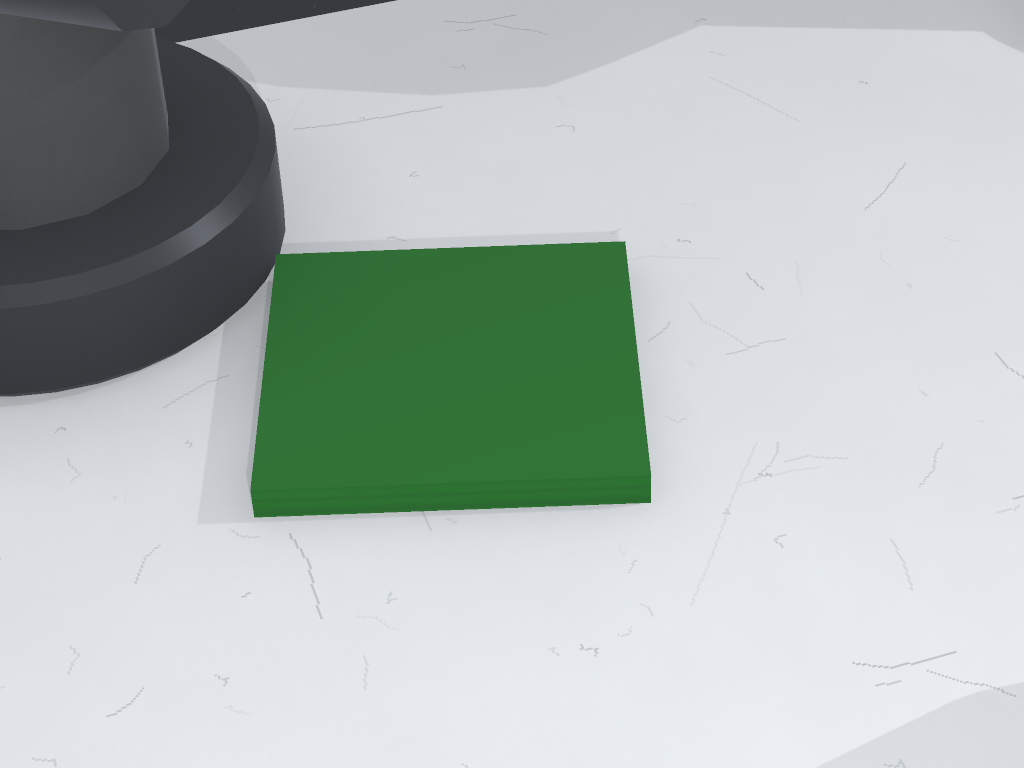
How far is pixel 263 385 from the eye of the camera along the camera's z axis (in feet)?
1.718

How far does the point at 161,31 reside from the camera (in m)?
2.001

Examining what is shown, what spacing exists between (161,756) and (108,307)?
5.08 inches

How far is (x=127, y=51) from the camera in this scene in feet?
1.729

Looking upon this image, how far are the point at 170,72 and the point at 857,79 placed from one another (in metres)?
0.209

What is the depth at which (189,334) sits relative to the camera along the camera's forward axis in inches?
21.39

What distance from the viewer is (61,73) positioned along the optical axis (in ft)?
1.678

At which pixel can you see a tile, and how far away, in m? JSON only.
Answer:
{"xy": [450, 382], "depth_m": 0.522}

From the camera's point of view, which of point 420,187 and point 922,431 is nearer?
point 922,431

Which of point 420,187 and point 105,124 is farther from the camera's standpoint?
point 420,187

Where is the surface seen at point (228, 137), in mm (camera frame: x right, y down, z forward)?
(-76, -66, 564)

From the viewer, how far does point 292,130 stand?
24.83 inches

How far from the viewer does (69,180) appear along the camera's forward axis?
0.530 metres

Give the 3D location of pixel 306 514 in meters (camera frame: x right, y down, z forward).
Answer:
(-0.049, 0.031, 0.499)

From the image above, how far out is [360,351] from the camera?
0.533 meters

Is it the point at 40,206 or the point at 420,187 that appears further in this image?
the point at 420,187

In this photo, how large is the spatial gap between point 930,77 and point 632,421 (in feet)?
0.644

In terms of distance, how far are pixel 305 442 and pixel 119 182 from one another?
0.091 meters
